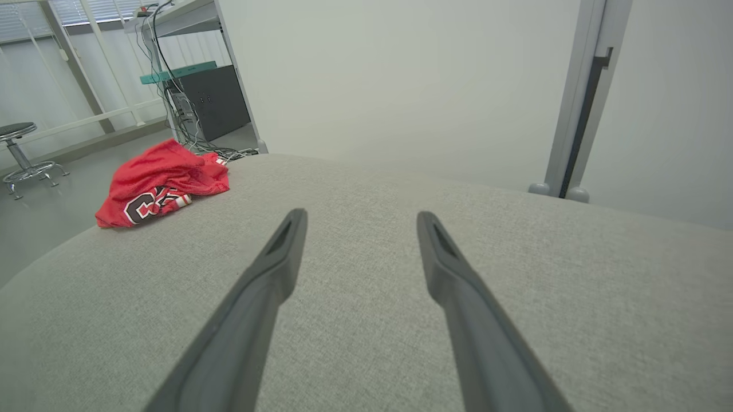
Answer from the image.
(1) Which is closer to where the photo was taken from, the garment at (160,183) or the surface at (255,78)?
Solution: the garment at (160,183)
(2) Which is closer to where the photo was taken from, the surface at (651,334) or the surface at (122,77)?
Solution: the surface at (651,334)
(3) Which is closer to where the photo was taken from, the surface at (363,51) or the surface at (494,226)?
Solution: the surface at (494,226)
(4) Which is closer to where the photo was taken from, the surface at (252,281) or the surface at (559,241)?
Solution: the surface at (252,281)
